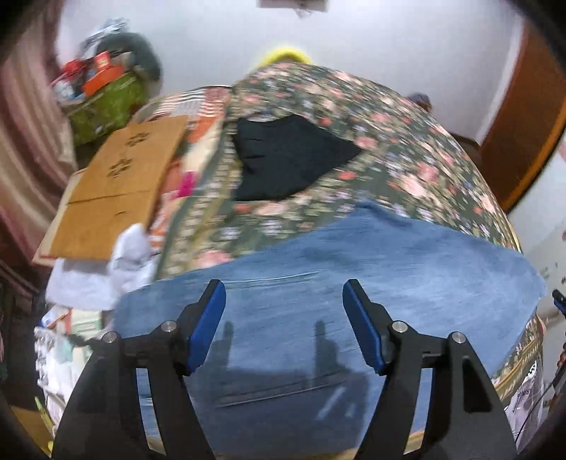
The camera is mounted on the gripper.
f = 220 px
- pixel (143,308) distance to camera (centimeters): 19
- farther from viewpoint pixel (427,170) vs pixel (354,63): pixel (354,63)
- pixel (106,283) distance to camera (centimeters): 36
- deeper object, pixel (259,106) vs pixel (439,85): pixel (439,85)
